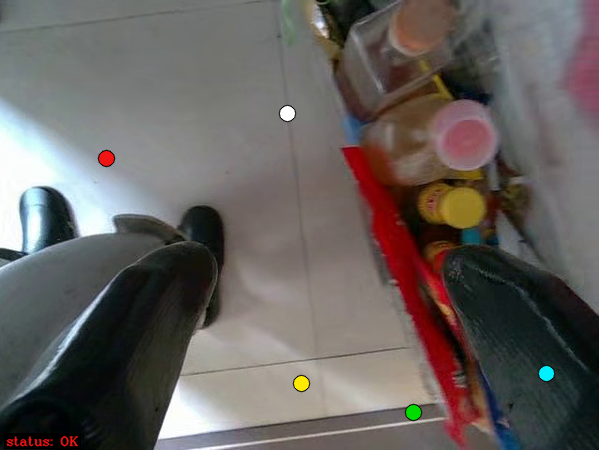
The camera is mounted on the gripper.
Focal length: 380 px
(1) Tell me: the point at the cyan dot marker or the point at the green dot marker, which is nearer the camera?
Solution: The point at the cyan dot marker.
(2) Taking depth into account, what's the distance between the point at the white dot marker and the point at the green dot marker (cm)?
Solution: 59.7 cm.
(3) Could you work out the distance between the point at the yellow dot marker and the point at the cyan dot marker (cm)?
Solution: 68.8 cm.
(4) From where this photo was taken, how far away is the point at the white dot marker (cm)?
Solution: 61.4 cm.
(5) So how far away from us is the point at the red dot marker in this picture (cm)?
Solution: 61.9 cm.
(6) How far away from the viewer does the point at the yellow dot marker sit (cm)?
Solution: 69.2 cm.
